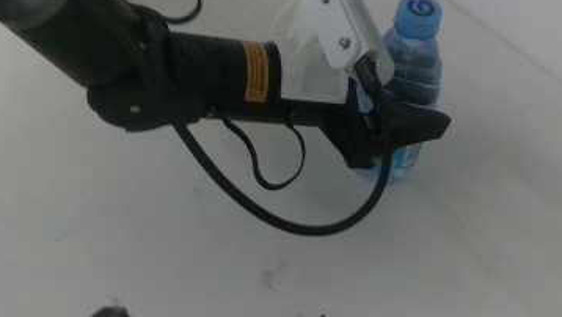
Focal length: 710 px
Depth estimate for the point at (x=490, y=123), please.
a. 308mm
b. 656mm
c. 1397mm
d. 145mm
b
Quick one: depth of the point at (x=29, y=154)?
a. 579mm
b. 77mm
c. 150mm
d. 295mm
a
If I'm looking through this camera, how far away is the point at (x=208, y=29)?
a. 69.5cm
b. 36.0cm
a
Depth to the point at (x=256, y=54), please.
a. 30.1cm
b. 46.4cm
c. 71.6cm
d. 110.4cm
b
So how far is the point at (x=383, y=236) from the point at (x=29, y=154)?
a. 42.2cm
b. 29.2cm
b
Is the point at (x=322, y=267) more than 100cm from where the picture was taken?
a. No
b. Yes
a
